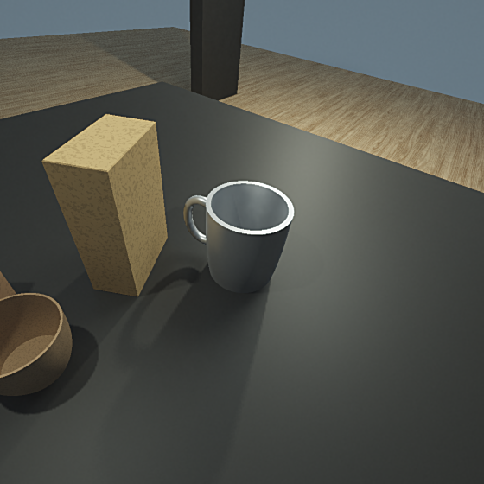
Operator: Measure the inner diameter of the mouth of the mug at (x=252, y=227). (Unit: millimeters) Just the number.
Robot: 80
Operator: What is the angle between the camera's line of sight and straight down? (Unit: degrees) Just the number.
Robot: 47
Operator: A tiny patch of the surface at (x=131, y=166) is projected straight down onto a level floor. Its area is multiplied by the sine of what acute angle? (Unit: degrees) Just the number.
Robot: 0
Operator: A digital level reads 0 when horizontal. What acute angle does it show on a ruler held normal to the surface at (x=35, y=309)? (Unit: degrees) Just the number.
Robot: 5
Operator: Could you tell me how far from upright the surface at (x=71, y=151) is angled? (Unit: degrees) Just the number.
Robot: 90
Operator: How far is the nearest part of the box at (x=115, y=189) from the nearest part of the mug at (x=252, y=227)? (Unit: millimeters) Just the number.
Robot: 26
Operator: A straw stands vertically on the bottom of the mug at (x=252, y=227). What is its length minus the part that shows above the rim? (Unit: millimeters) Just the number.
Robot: 89
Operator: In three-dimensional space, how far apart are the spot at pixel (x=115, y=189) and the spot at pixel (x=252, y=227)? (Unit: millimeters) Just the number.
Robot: 179
